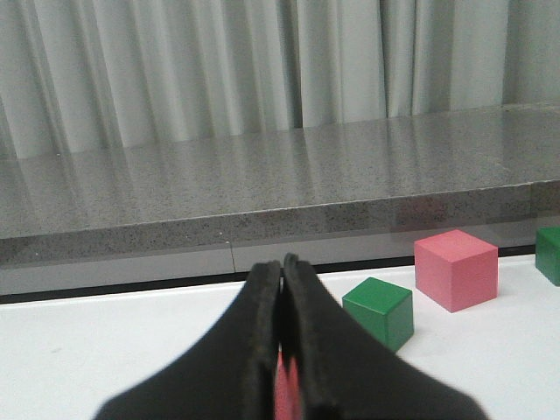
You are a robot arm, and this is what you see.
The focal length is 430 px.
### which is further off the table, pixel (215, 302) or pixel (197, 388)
It's pixel (197, 388).

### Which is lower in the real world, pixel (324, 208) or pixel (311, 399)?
It's pixel (324, 208).

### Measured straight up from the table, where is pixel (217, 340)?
It's 24.0 cm up.

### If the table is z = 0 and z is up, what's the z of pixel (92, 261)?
It's 4.9 cm up.

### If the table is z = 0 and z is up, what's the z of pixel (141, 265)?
It's 3.4 cm up.

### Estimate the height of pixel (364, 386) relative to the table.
It's 24.1 cm up.

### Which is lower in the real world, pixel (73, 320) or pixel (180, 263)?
Pixel (73, 320) is lower.

